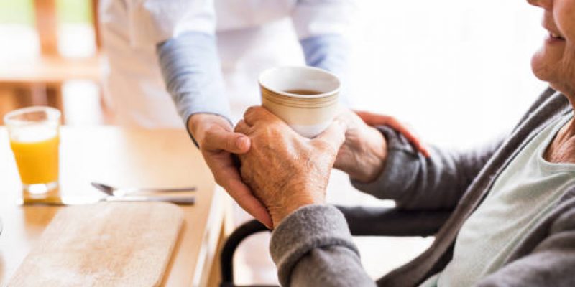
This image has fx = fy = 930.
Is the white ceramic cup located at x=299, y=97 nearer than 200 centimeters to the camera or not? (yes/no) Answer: Yes.
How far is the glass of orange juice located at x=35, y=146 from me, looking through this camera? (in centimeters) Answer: 110.5 centimeters.
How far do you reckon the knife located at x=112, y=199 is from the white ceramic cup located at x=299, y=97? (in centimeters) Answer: 27.2 centimeters.
